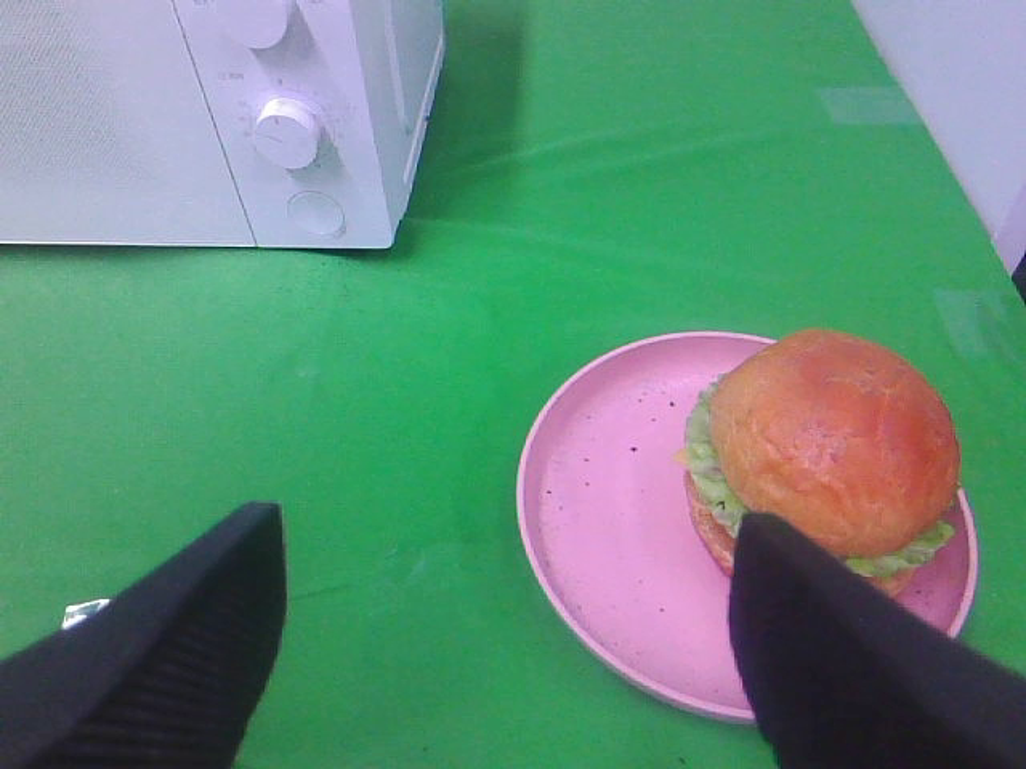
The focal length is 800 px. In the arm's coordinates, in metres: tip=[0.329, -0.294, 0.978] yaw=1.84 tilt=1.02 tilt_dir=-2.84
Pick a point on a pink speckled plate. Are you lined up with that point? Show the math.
Pink speckled plate: at (618, 489)
Where the gripper would land if lowered vertically: below the picture
Error right in the picture: about 0.049 m
Error up in the picture: about 0.149 m
Picture right, in the arm's axes = (cos(yaw), sin(yaw)) = (cos(1.84), sin(1.84)) = (-0.266, 0.964)
Picture up, in the arm's axes = (-sin(yaw), cos(yaw)) = (-0.964, -0.266)
Move = error right * picture right + error up * picture up = 0.049 * (-0.266, 0.964) + 0.149 * (-0.964, -0.266) = (-0.157, 0.008) m
New position = tip + move = (0.329, -0.294) + (-0.157, 0.008) = (0.172, -0.286) m
Distance to move = sqrt((-0.157)^2 + 0.008^2) = 0.157 m
Lined up (within 0.02 m)? 0.157 >= 0.02, so no
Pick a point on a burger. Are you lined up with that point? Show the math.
Burger: at (832, 438)
Where the gripper would land if lowered vertically: below the picture
Error right in the picture: about 0.116 m
Error up in the picture: about 0.109 m
Picture right, in the arm's axes = (cos(yaw), sin(yaw)) = (cos(1.84), sin(1.84)) = (-0.266, 0.964)
Picture up, in the arm's axes = (-sin(yaw), cos(yaw)) = (-0.964, -0.266)
Move = error right * picture right + error up * picture up = 0.116 * (-0.266, 0.964) + 0.109 * (-0.964, -0.266) = (-0.136, 0.083) m
New position = tip + move = (0.329, -0.294) + (-0.136, 0.083) = (0.193, -0.211) m
Distance to move = sqrt((-0.136)^2 + 0.083^2) = 0.159 m
Lined up (within 0.02 m)? 0.159 >= 0.02, so no
